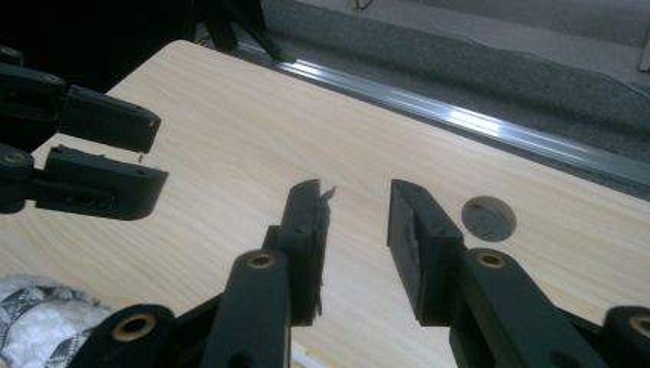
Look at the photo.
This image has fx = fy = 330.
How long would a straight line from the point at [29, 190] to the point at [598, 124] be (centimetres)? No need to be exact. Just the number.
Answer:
140
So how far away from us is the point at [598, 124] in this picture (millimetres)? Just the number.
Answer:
1077
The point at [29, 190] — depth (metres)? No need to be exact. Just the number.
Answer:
0.11
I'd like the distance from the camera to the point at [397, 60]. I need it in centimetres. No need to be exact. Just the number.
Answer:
136
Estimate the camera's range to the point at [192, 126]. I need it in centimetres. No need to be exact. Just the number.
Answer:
44
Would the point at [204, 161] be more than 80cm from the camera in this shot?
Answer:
no
